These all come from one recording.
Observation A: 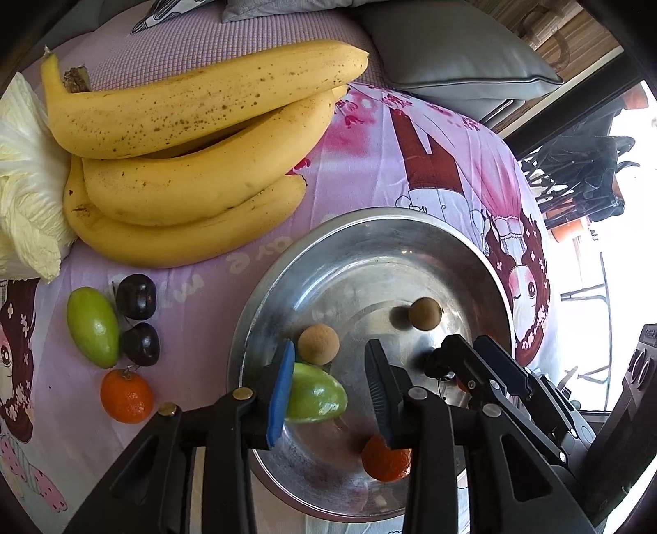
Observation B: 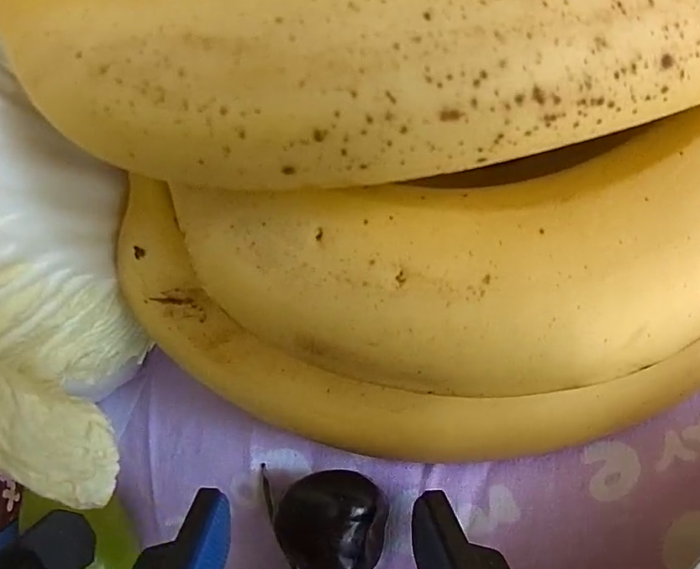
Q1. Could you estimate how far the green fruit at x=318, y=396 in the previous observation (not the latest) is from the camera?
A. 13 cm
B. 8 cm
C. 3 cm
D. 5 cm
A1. A

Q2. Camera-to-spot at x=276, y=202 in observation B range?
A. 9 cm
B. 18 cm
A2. A

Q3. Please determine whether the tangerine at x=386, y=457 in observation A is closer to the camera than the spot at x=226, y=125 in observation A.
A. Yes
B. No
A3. B

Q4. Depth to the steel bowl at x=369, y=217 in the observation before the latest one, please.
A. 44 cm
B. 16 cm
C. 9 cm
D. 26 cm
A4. B

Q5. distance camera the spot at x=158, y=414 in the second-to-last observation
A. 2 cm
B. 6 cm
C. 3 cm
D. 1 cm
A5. B

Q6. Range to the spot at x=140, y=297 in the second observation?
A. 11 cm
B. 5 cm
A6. A

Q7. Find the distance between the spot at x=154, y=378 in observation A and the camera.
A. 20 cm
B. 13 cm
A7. B

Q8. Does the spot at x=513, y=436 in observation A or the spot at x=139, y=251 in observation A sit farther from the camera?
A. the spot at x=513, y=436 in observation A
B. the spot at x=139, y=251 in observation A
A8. B

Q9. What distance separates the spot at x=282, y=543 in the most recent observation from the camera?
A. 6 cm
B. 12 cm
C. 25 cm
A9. B

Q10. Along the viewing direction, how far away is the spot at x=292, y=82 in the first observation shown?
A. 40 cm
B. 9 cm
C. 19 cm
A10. B

